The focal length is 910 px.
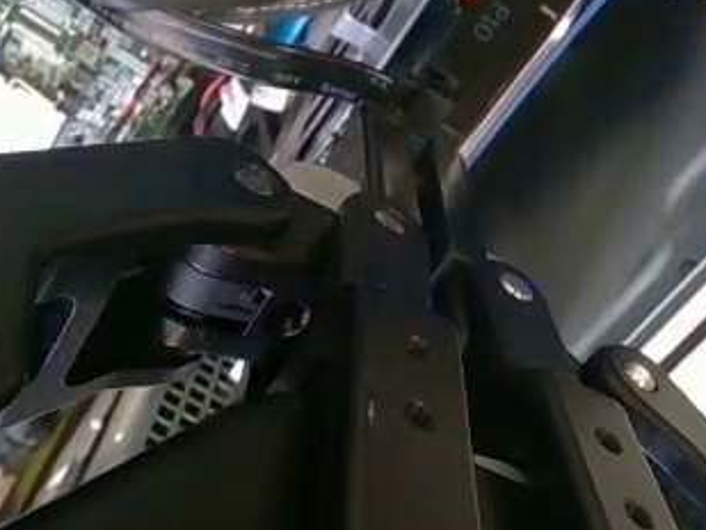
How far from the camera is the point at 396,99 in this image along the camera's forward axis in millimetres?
154

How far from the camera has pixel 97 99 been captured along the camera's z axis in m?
0.307

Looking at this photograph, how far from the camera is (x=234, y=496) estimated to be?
7.9 centimetres

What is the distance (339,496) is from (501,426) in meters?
0.034

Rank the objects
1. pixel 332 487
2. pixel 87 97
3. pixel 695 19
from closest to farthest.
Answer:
pixel 332 487, pixel 695 19, pixel 87 97

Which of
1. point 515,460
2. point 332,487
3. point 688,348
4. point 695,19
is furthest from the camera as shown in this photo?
point 695,19

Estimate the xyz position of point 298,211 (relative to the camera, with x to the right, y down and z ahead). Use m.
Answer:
(-0.007, -0.007, 0.120)

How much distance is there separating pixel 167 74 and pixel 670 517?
247mm

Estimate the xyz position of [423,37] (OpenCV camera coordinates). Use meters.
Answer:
(0.012, -0.040, 0.156)

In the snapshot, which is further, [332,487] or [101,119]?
[101,119]

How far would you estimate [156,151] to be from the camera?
0.110 meters

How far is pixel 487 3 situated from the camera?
0.482 feet

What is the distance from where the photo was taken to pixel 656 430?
11.0cm

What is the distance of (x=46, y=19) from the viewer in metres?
0.295

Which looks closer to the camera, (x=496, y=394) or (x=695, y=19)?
(x=496, y=394)

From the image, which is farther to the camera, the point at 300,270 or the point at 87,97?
the point at 87,97

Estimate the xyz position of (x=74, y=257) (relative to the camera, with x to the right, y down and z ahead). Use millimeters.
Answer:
(-28, -1, 91)

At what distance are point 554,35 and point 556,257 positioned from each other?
0.252 ft

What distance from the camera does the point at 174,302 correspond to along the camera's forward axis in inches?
4.42

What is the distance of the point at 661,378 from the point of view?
4.69 inches

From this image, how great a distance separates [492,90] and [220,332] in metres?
0.072

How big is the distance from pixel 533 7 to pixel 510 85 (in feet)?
0.051

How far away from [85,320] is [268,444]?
28mm
